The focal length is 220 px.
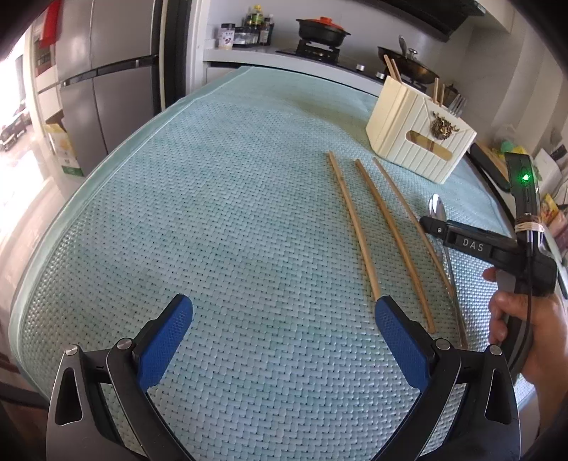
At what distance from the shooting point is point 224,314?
0.431 feet

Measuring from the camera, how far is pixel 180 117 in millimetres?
281

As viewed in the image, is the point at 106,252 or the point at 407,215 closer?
the point at 106,252

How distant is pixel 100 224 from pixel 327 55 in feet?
3.261

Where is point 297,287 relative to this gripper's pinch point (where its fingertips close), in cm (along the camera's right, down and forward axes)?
(1.1, 0.2, 2.4)

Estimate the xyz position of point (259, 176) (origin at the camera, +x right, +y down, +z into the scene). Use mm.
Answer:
(-23, -61, 221)

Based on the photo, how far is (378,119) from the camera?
0.306 metres

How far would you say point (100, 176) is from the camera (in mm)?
183

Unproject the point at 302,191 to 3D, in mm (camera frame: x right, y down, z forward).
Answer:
(20, -44, 218)

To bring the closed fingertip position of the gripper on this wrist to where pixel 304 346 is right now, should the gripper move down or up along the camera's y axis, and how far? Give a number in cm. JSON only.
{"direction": "down", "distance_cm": 3.6}

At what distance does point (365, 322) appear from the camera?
0.144 metres

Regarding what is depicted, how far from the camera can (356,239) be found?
192mm

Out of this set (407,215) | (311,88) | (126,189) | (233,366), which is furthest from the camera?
(311,88)

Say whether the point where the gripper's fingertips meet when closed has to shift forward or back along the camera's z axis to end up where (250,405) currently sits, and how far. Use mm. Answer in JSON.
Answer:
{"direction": "back", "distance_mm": 33}

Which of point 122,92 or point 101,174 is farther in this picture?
point 122,92

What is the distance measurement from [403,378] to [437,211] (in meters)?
0.205

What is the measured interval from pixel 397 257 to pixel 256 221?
136 mm

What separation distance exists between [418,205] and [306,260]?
18.9 centimetres

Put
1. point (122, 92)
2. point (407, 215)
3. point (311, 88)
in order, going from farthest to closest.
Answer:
point (122, 92)
point (311, 88)
point (407, 215)

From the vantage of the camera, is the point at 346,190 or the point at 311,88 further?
the point at 311,88

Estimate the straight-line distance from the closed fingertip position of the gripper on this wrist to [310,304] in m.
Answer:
0.029

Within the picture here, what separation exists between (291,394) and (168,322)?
8.4cm

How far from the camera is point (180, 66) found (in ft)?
1.741

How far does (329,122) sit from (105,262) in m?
0.378

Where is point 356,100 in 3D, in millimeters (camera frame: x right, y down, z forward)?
(212, -381, 511)

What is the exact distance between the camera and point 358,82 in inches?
22.63

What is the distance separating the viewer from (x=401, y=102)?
234 mm
